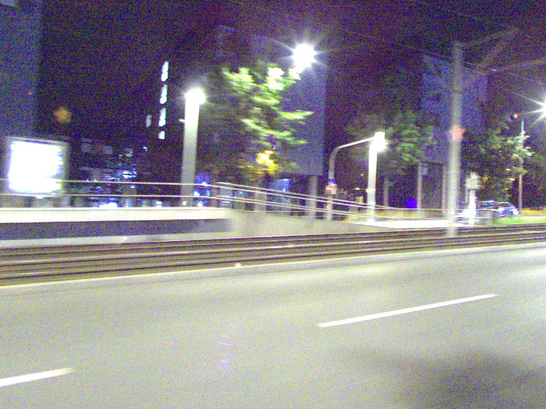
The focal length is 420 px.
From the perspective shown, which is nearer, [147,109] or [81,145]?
[81,145]

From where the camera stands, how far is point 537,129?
55.0 metres

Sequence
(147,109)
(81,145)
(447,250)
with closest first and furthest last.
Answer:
1. (447,250)
2. (81,145)
3. (147,109)

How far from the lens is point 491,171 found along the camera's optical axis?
4572 centimetres

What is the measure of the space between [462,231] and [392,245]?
8.09 metres

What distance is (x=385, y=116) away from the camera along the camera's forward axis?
3976 centimetres

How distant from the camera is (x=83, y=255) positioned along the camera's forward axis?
876 cm

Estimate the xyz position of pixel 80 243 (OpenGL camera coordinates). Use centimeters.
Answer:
(-549, -108, -1198)

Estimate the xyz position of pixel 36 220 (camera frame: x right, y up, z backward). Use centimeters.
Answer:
(-713, -47, -1261)

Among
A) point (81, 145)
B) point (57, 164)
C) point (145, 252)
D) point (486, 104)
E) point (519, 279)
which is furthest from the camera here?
point (81, 145)

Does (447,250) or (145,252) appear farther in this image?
(447,250)

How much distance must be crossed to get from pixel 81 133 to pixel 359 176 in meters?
41.6

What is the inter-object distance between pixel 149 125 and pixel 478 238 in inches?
2438

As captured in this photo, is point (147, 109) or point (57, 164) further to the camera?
point (147, 109)

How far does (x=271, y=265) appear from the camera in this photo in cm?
811

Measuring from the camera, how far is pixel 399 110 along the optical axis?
121ft

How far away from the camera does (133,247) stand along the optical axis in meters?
11.3

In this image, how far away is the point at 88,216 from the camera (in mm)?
12697

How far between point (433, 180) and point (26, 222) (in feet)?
186

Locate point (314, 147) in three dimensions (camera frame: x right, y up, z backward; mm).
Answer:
(4825, 6491, -49438)

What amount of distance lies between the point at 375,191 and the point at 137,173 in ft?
115

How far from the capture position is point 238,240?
42.5 ft

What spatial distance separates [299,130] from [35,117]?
27.7m
